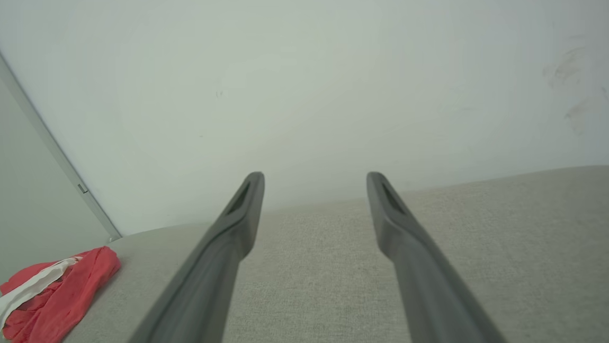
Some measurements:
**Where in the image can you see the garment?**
(54, 295)

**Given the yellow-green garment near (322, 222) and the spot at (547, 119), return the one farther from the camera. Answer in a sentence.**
This image doesn't seem to have a yellow-green garment in it.

